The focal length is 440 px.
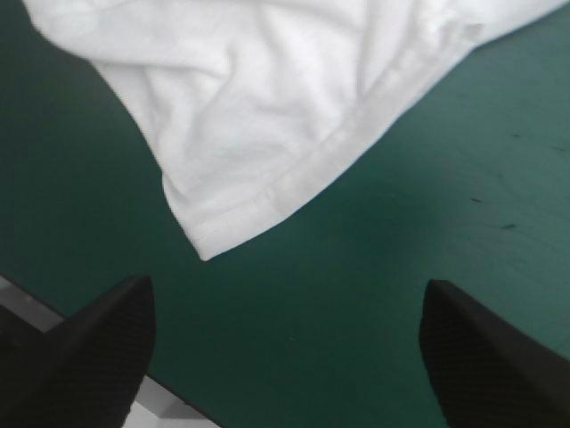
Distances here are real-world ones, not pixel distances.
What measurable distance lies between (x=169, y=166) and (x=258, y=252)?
6.5 cm

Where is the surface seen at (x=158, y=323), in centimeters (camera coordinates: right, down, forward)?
(-7.1, 7.3, 25.0)

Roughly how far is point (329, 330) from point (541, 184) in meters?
0.124

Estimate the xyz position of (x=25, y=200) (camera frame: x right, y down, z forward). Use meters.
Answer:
(-0.149, 0.004, 0.255)

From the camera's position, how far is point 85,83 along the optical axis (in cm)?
23.8

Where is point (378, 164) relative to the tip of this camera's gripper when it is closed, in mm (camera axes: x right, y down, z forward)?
(45, -46, 92)

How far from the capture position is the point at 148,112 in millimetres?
231

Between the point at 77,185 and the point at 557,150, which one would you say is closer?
the point at 557,150

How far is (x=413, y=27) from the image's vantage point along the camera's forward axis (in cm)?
19.4

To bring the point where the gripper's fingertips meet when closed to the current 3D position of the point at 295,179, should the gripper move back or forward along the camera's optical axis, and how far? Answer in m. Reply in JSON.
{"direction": "forward", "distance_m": 0.099}

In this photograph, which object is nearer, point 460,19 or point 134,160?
point 460,19

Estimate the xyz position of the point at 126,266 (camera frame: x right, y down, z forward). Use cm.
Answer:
(-8.8, 4.1, 24.9)

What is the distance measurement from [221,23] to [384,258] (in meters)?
0.141

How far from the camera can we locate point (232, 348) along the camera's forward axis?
243mm

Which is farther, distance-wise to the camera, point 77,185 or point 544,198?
point 77,185

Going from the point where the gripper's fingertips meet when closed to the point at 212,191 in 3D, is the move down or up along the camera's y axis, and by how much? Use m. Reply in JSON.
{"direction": "up", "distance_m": 0.033}

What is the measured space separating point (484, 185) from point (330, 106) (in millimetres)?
80

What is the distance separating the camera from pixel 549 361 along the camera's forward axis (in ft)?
0.264

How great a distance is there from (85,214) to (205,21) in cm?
12.5

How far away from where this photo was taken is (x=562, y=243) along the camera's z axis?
20.3 centimetres

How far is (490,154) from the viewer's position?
204 mm

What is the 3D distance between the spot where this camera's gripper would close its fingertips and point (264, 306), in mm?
117

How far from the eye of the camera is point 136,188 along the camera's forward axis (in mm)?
241

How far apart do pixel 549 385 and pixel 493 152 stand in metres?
0.150

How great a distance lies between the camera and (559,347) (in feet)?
0.688
